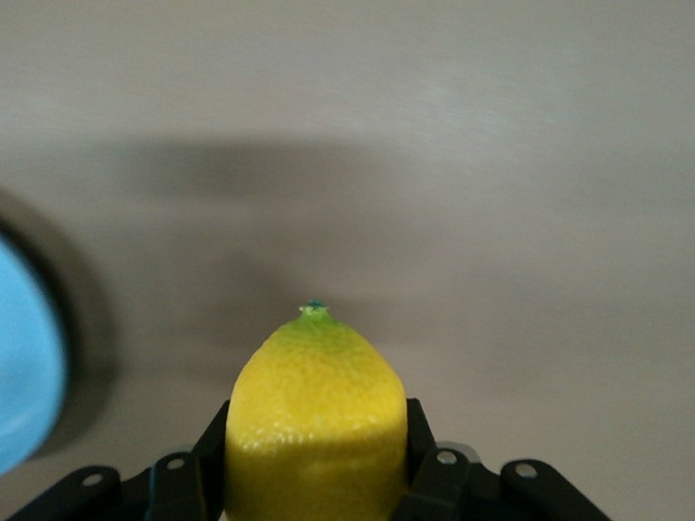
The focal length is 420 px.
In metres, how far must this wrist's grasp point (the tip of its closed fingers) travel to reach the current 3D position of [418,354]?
0.109

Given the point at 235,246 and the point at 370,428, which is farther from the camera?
the point at 235,246

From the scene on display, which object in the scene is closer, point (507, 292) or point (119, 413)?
point (507, 292)

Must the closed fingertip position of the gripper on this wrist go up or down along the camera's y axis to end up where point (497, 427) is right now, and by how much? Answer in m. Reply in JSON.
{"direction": "down", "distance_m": 0.047}

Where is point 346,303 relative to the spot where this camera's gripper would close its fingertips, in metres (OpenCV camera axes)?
(0.009, -0.035, 0.087)

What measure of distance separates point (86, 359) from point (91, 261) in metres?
0.066

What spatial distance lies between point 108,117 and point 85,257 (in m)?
0.082

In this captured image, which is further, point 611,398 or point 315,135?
point 611,398

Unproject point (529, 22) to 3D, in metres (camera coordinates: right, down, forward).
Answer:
(0.090, -0.121, 0.210)

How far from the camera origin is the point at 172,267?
9.72 inches

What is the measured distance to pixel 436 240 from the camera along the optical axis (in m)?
0.240

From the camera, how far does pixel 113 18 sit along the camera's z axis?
21.2 centimetres

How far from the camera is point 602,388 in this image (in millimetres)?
263

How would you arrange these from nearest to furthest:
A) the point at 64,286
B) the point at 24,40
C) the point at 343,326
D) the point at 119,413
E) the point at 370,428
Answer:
the point at 370,428 < the point at 343,326 < the point at 24,40 < the point at 64,286 < the point at 119,413

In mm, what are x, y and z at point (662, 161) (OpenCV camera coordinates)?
(170, -55, 226)

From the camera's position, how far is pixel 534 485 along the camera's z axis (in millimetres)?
99

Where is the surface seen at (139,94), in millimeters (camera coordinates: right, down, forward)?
(-112, -89, 222)

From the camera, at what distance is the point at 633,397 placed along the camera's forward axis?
0.868 ft

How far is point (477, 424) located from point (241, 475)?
0.661ft

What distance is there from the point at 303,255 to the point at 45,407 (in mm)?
181

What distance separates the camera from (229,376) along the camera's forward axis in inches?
10.44

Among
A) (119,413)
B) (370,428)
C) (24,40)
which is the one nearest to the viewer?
(370,428)

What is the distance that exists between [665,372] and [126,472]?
35.9 centimetres

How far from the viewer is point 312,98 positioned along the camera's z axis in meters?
0.221

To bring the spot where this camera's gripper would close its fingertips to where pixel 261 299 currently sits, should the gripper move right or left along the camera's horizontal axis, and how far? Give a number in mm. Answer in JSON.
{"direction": "left", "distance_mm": 42}

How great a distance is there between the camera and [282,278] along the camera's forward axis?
0.812ft

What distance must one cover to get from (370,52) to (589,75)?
0.373ft
